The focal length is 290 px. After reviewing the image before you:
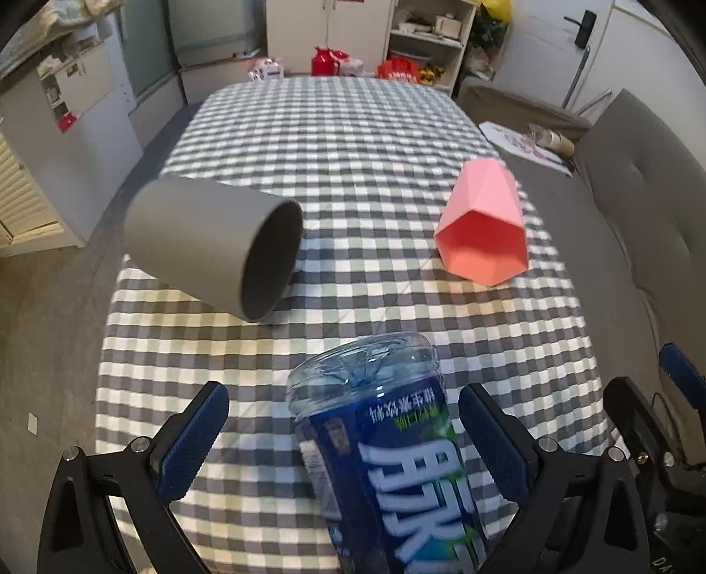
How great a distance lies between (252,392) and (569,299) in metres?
0.26

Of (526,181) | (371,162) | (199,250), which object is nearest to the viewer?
(199,250)

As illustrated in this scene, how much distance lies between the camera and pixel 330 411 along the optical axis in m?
0.09

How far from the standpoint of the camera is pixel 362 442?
0.273 ft

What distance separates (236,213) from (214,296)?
4.3 centimetres

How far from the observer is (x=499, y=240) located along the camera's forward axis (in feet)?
0.55

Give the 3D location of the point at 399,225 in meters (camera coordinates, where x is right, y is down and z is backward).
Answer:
(0.037, -0.049, -0.220)

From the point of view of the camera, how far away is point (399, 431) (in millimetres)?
84

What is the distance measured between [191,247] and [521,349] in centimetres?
21.6

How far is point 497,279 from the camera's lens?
19.1 centimetres

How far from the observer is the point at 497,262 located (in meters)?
0.18

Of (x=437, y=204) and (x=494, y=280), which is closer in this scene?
(x=494, y=280)

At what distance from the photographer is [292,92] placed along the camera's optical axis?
339 mm

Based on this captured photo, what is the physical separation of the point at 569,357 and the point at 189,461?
0.25m

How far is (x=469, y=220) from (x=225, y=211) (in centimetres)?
13.9

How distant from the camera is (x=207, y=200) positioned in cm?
12.5

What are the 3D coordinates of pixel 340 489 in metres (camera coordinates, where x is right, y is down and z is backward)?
(-0.004, 0.069, -0.080)

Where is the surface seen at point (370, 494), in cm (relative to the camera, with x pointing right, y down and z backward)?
(0.6, 6.8, -7.5)

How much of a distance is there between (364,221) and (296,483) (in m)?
0.19

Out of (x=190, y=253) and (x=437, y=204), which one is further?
(x=437, y=204)

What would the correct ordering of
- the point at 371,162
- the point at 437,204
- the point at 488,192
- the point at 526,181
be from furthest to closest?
the point at 526,181 → the point at 371,162 → the point at 437,204 → the point at 488,192

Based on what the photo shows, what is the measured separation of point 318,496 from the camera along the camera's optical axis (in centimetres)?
8.7

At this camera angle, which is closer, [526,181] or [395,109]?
[395,109]
